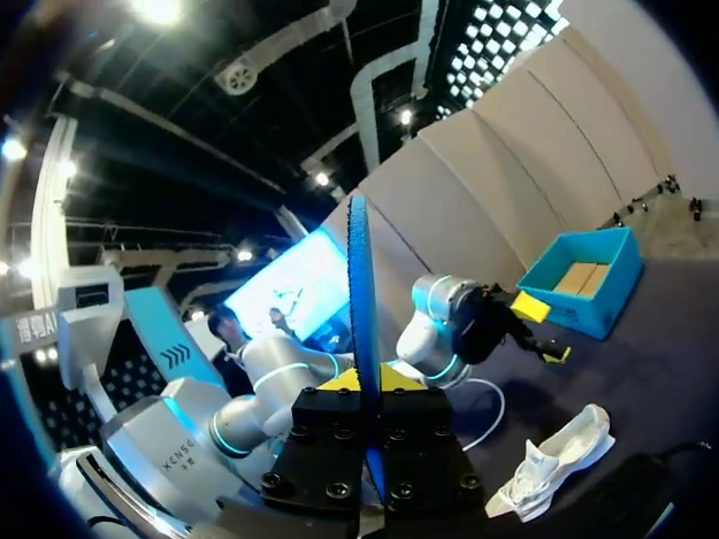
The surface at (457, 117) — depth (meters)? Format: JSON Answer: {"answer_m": 1.8}
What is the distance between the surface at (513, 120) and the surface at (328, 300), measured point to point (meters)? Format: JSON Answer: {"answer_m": 2.4}
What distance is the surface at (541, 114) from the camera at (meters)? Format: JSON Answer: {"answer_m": 1.4}
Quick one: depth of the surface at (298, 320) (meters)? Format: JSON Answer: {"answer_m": 1.8}
